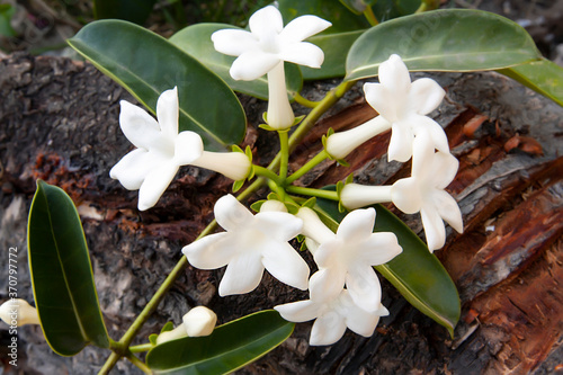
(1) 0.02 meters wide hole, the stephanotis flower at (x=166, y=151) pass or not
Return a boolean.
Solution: False
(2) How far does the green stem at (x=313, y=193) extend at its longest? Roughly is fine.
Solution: Best guess, 0.02 meters.
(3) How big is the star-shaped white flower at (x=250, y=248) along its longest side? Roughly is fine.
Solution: I'd put the star-shaped white flower at (x=250, y=248) at 0.04 meters.
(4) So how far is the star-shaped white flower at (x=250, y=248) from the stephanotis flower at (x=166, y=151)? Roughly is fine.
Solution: 0.04 meters or so.
